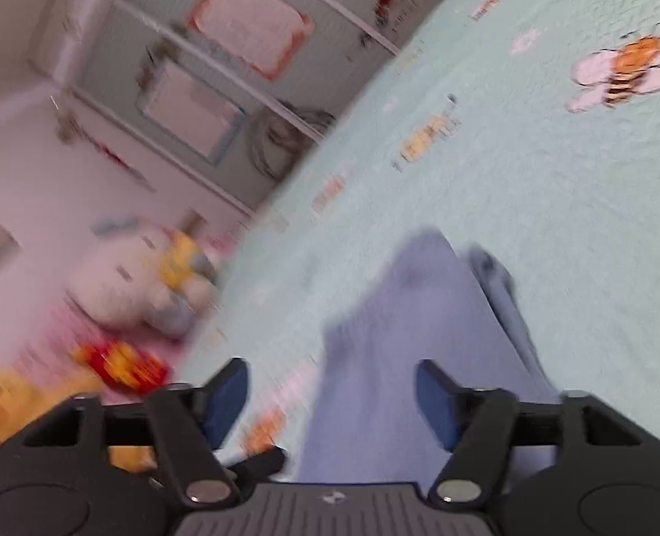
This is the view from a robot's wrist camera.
the spot at pixel <216, 121> distance from lens - 2.42m
camera depth of the spot at pixel <50, 162> - 1.94m
nearer of the spot at pixel <163, 78> and the spot at pixel <65, 231> - the spot at pixel <65, 231>
distance the spot at pixel <216, 121> to the spot at pixel <65, 231> - 1.12m
spatial distance the spot at pixel <50, 162> to the spot at pixel <163, 78> - 0.85m
